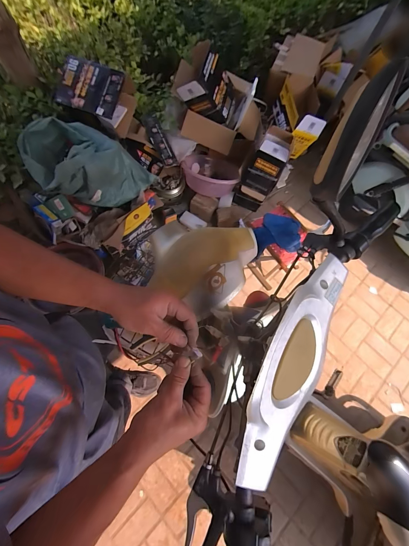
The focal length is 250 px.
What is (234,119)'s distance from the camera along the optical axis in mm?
1455

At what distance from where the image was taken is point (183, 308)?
0.320 m

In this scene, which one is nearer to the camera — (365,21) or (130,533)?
(130,533)

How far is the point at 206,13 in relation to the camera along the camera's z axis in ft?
5.022

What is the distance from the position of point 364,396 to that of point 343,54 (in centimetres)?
230.2

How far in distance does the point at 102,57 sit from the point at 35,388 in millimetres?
1792

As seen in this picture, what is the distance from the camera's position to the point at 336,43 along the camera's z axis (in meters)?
1.742

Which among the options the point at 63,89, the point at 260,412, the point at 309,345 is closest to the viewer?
the point at 260,412

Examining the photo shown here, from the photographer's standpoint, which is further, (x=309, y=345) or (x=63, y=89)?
(x=63, y=89)

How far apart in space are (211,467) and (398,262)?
1.715m

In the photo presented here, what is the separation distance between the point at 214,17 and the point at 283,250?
5.037ft

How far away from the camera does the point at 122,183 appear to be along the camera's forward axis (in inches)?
48.58

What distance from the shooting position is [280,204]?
128.5 cm

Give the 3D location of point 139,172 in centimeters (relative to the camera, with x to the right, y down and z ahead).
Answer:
(-34.0, -52.6, 129.0)

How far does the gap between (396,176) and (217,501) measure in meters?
1.553

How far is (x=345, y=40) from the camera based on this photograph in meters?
1.916

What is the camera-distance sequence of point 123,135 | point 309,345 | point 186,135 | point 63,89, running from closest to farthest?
point 309,345, point 63,89, point 123,135, point 186,135

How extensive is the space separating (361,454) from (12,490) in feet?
2.580

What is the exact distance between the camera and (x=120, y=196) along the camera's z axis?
124.9 cm

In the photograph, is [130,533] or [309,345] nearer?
[309,345]

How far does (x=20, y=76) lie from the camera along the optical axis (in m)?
1.198

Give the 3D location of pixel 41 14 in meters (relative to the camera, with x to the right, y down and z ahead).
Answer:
(-0.932, -1.480, 1.407)

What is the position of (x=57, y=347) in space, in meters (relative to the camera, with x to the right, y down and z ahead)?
(-0.225, 0.114, 0.376)
